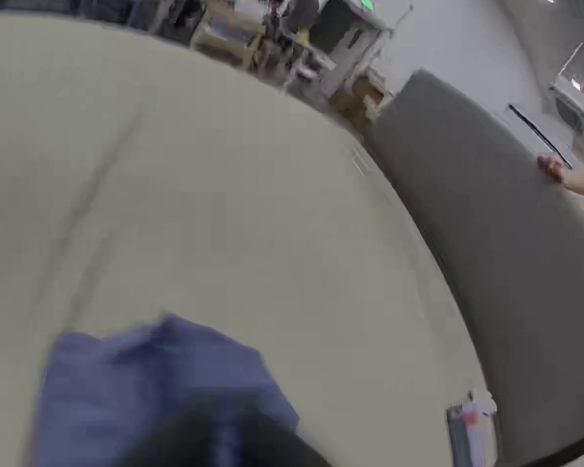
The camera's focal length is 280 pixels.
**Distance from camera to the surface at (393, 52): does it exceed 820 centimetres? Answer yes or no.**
no

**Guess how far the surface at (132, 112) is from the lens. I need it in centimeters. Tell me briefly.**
Roughly 50.1 centimetres.

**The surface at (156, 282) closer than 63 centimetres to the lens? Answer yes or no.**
yes

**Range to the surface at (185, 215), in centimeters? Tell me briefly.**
Depth: 36.5 centimetres.

